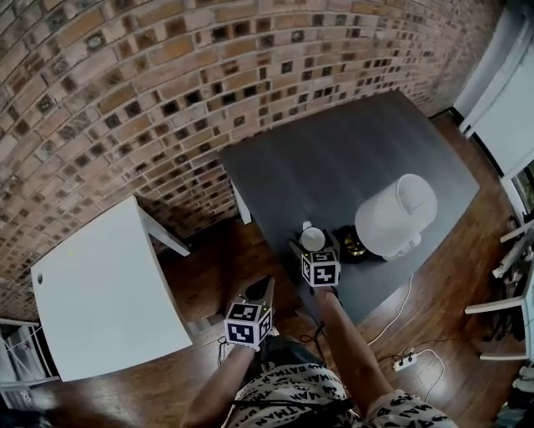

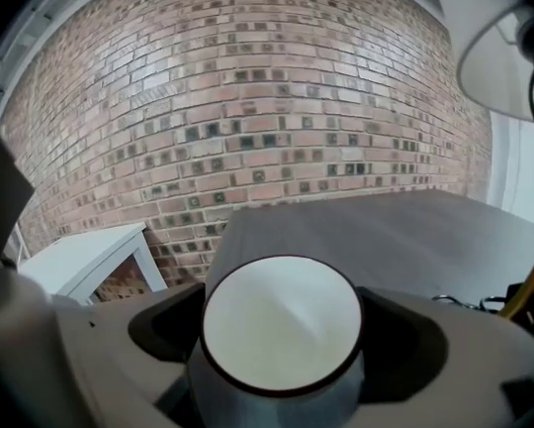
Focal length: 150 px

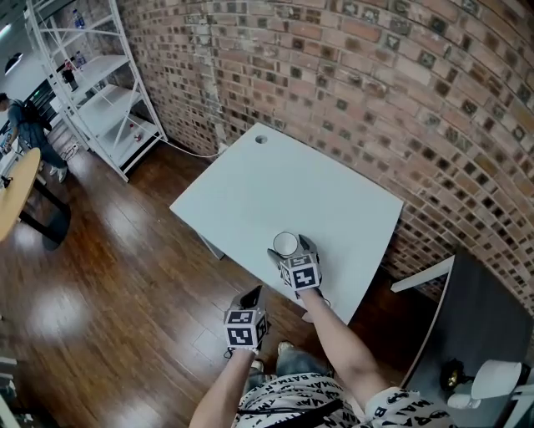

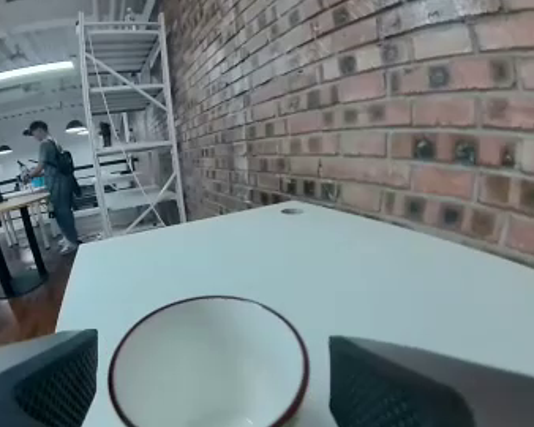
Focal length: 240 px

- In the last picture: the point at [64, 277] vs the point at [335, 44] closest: the point at [335, 44]
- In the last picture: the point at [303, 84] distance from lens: 62.7cm
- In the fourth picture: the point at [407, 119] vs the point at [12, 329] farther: the point at [12, 329]
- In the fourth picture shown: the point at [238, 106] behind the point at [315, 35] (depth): 35.5cm
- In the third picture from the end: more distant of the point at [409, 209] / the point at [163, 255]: the point at [163, 255]
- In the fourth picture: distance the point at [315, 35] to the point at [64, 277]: 239.8cm
